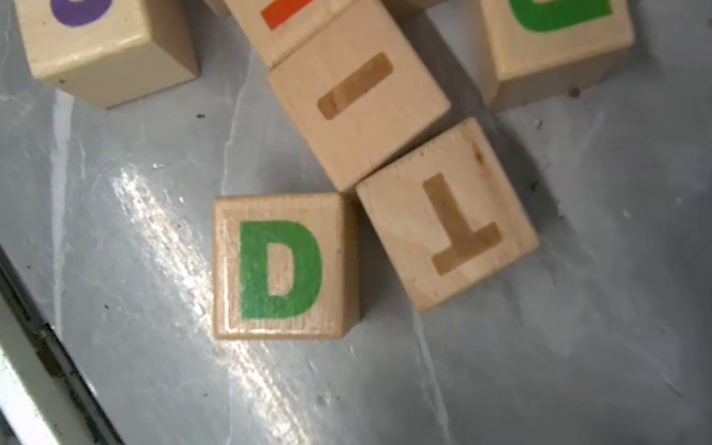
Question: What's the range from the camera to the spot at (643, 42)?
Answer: About 14.9 cm.

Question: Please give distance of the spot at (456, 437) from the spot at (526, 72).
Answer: Best guess: 8.6 cm.

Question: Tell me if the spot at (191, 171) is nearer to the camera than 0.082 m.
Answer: no

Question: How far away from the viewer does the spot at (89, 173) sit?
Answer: 16.2 cm or so.

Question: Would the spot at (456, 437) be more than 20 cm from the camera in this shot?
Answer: no

